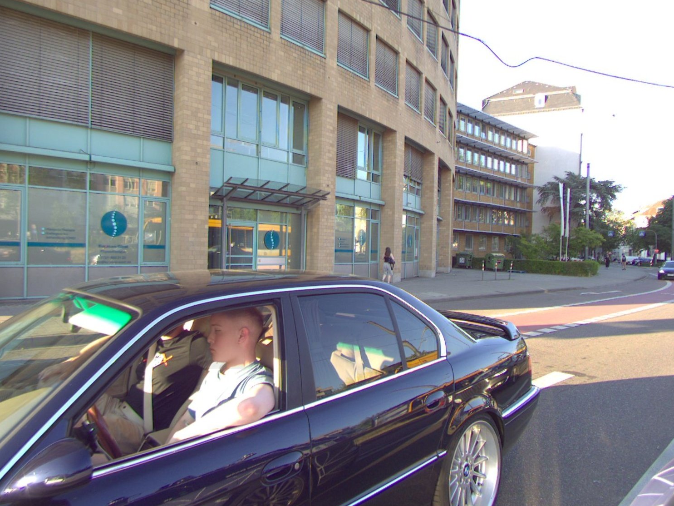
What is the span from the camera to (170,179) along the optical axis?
13016 mm

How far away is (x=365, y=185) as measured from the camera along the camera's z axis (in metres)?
20.2

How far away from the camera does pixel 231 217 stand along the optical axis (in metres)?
14.5

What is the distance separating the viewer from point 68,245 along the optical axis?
11.3 m

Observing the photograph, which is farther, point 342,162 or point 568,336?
point 342,162

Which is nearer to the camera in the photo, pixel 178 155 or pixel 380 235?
pixel 178 155

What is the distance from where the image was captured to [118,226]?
12.1 m

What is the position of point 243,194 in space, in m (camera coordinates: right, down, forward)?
(-3.05, -1.85, 14.51)

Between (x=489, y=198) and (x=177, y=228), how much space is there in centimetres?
4678

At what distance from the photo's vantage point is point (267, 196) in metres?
15.0

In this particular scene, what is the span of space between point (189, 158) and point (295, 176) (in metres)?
4.76

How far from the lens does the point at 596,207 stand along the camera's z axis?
58286 mm

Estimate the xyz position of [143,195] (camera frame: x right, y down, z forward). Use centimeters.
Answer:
(-553, -157, 1253)

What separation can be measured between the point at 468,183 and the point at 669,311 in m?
38.8

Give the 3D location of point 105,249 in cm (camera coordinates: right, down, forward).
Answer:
(-633, -10, 1189)

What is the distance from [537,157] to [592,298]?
4534 centimetres

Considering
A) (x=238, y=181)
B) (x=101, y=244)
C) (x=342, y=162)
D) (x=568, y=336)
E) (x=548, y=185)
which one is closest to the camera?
(x=568, y=336)

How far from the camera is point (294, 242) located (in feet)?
55.6

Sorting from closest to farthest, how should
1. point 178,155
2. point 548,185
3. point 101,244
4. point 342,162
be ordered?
1. point 101,244
2. point 178,155
3. point 342,162
4. point 548,185

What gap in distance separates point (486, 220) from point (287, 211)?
136 ft

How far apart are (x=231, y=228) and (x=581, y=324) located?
11.4 m

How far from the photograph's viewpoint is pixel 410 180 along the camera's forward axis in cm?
2406

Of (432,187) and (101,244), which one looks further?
(432,187)
